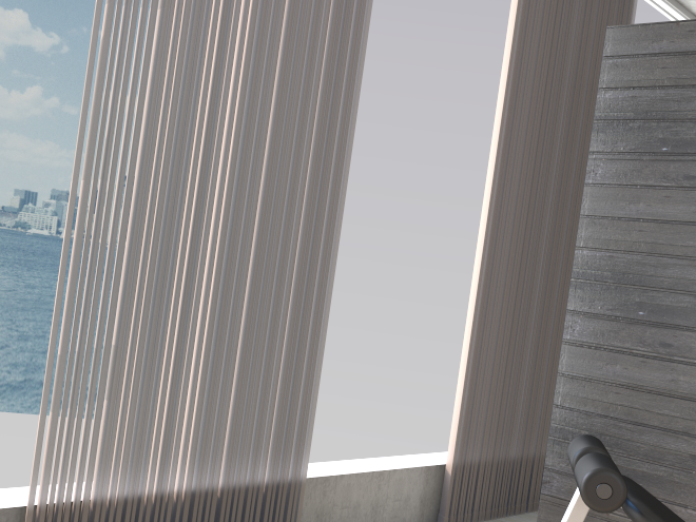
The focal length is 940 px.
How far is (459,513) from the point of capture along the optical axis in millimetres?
4105

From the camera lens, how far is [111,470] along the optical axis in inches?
106

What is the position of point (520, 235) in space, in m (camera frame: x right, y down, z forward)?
(0.78, -0.11, 4.26)

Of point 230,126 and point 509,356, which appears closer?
point 230,126

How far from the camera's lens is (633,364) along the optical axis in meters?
3.51

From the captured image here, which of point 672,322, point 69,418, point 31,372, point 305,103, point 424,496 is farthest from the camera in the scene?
point 31,372

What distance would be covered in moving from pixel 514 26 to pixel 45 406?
2.60 m

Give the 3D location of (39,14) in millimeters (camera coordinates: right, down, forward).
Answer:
(-10071, -8048, 30615)

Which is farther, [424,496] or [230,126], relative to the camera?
[424,496]

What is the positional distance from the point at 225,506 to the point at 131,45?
1484 mm

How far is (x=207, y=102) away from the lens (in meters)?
2.91

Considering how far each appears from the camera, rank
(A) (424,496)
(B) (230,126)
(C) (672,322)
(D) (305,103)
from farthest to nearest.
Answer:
(A) (424,496) > (C) (672,322) > (D) (305,103) > (B) (230,126)

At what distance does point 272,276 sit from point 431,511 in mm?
1559

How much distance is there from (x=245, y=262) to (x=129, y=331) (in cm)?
49

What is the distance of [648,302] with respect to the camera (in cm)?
350

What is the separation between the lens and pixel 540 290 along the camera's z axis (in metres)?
4.45

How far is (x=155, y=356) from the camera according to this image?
9.13 feet

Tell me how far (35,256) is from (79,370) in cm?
2975

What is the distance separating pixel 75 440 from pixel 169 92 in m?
1.03

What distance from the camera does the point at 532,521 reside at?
173 inches

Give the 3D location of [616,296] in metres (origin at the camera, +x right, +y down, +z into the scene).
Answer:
(1.02, 0.14, 3.58)

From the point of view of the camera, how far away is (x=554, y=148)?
14.6ft
